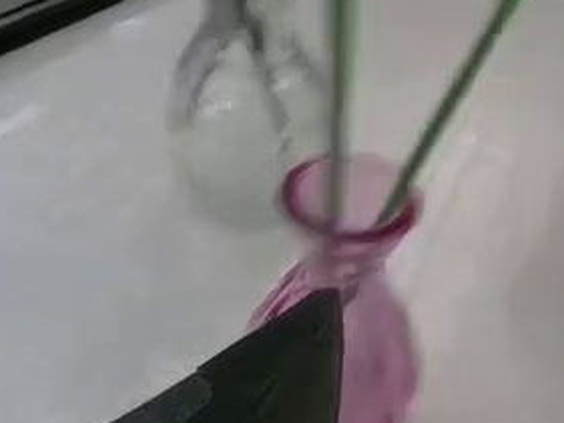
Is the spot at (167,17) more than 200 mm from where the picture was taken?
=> yes
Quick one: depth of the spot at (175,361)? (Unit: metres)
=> 0.271 m from the camera.
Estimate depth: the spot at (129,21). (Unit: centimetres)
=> I'd say 48.3 cm.
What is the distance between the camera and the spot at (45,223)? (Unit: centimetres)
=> About 32.7 cm from the camera.
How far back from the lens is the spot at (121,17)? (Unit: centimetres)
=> The depth is 48.7 cm.
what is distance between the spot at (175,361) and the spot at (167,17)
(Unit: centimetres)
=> About 30.2 cm apart.
